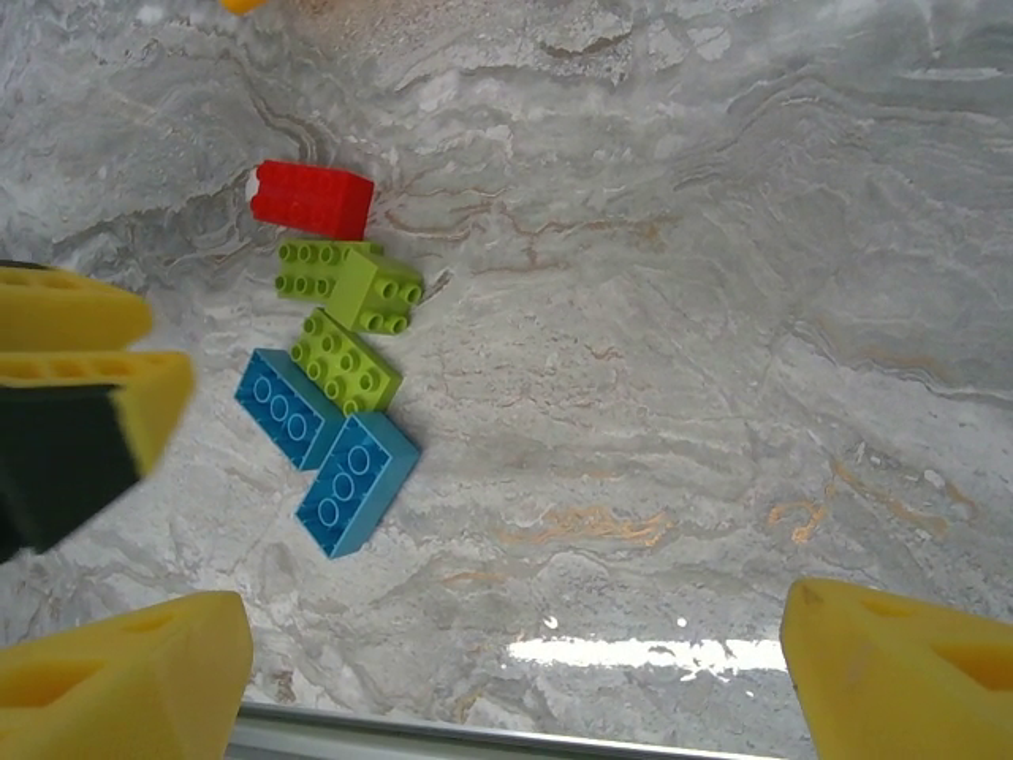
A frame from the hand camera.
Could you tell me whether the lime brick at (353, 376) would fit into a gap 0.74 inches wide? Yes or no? No
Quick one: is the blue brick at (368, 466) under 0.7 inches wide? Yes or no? No
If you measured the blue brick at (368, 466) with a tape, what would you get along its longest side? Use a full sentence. Based on the photo, the length of the blue brick at (368, 466) is estimated at 3 inches.
